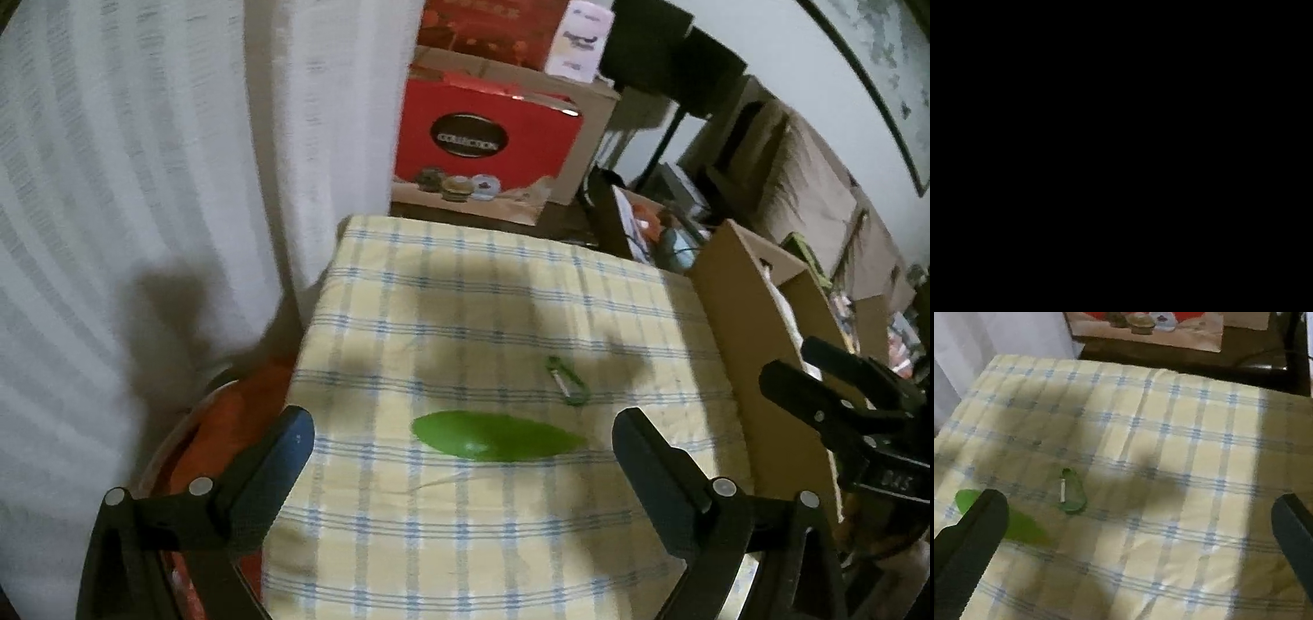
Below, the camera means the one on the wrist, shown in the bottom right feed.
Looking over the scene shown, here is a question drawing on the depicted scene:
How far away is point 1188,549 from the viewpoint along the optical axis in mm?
234

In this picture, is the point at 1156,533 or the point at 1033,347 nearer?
the point at 1156,533

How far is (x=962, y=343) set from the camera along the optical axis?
33.3 centimetres

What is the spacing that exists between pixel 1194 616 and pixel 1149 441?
0.155m

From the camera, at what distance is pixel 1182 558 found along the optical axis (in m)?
0.232

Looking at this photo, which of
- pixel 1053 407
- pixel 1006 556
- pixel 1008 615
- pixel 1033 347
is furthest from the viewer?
pixel 1033 347

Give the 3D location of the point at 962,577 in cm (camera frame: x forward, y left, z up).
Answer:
(7.4, 4.2, -3.1)

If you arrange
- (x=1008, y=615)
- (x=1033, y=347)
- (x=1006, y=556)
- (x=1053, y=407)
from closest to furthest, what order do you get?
(x=1008, y=615) < (x=1006, y=556) < (x=1053, y=407) < (x=1033, y=347)

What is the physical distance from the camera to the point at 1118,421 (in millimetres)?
301

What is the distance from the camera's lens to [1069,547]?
0.812 feet

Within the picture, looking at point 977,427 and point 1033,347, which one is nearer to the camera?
point 977,427

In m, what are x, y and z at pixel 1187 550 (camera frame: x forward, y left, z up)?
(0.235, -0.047, -0.065)

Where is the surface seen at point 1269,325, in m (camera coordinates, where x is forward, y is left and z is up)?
(0.591, -0.316, 0.291)

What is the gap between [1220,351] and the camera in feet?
1.883

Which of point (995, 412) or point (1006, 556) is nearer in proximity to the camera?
point (1006, 556)

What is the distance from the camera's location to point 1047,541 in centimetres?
25.3

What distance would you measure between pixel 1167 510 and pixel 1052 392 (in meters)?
0.178

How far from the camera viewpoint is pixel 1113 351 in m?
0.620

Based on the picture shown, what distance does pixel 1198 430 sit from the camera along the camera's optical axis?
0.285 metres

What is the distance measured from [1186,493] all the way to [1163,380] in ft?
0.410

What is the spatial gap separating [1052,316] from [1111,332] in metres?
0.174

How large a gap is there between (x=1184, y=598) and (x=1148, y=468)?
114 millimetres

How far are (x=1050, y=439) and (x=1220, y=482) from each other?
16.1 cm
